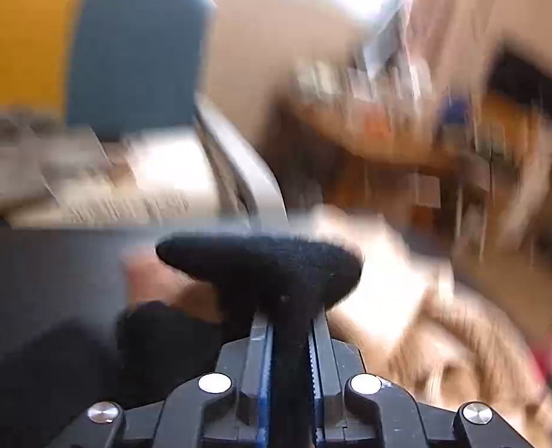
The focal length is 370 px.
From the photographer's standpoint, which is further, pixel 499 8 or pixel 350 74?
pixel 499 8

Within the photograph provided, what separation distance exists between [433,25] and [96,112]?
1.310 m

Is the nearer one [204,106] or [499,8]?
[204,106]

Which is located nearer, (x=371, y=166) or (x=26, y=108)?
(x=26, y=108)

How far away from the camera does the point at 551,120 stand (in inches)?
68.01

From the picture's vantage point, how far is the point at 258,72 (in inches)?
50.66

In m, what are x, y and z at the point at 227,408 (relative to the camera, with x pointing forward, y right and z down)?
(0.069, -0.010, 0.039)

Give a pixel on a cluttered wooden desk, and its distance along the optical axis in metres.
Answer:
[383, 132], 1.085 metres

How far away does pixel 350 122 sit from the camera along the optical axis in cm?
109.2

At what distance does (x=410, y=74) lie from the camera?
48.84 inches

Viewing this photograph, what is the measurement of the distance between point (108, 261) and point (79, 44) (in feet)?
2.299

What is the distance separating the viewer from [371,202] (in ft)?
3.854

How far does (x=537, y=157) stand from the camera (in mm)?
1615

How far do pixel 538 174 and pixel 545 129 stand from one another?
26.8 cm

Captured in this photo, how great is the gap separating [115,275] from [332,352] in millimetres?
337

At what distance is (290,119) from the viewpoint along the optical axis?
4.555 feet

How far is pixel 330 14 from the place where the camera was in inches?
50.21

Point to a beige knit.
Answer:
[454, 334]

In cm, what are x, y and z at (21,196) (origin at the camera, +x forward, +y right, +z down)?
(53.4, -45.6, -4.6)
